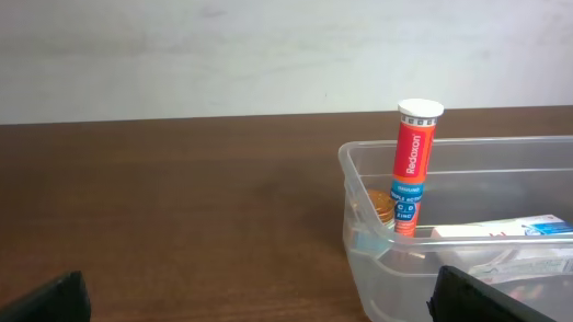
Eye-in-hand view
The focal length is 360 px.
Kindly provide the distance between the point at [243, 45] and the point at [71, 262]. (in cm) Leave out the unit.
40.0

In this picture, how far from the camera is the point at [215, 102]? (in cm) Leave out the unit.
61.2

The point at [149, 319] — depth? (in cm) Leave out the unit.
27.4

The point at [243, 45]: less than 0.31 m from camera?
nope

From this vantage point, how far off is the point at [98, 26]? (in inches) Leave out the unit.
20.9

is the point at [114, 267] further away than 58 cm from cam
nope

